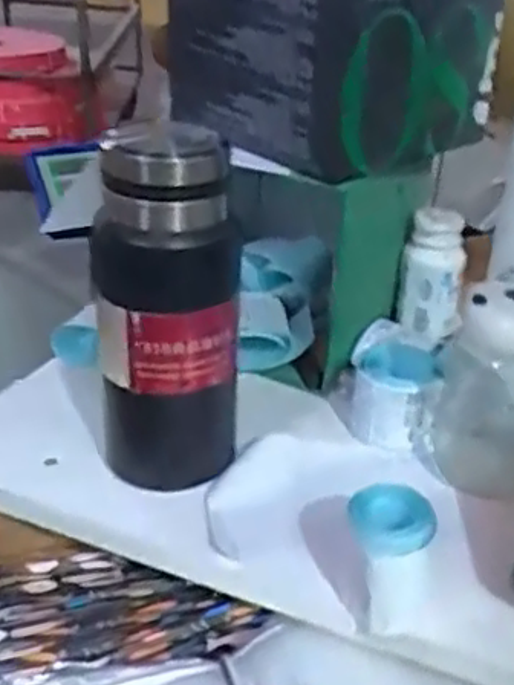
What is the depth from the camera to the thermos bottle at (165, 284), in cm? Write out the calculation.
Edges: (165, 122), (165, 492)
Physical size across the line of sight ≈ 21.7 cm
Size in pixels = 492 - 122 = 370 px
Focal length ≈ 860 px
Distance from the camera = focal length · physical size / size in pixels = 860 · 21.7 / 370 = 50.4 cm
